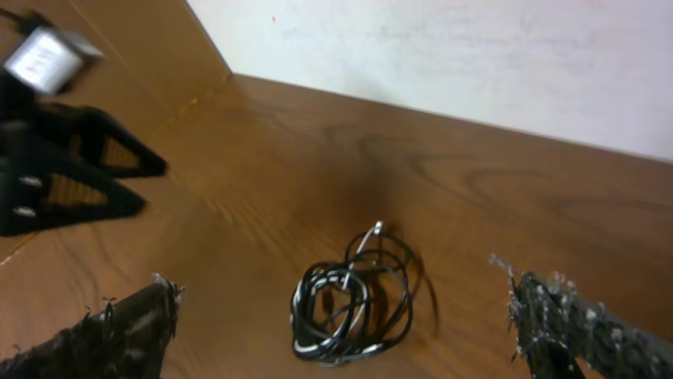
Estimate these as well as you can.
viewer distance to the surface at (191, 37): 36.4 in
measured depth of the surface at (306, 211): 21.5 in
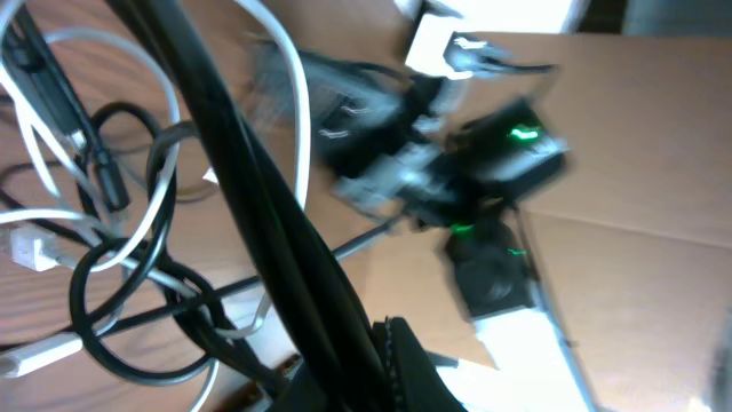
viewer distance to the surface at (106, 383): 13.2 in
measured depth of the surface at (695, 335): 30.6 in
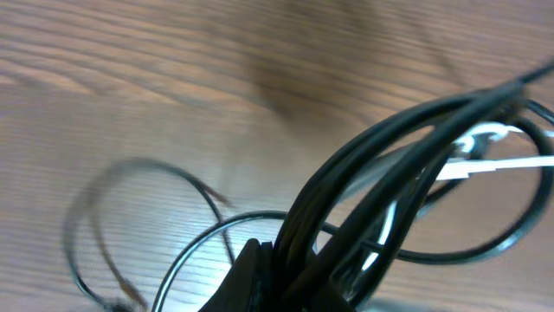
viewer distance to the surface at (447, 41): 11.1 in
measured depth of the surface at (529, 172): 11.5 in
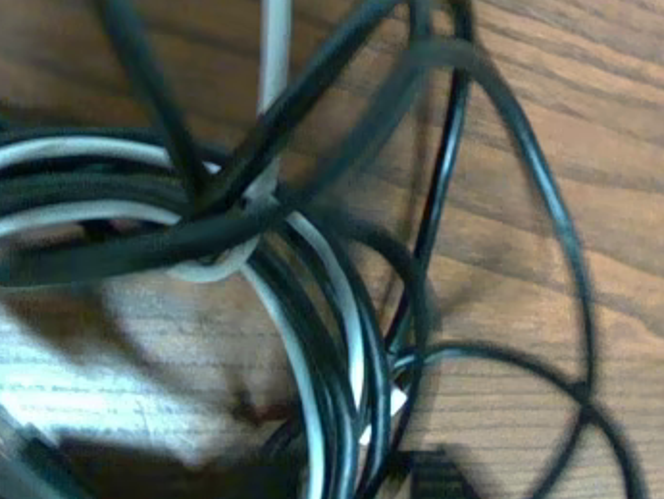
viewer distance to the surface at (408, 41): 6.1 in
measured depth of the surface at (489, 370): 7.1 in
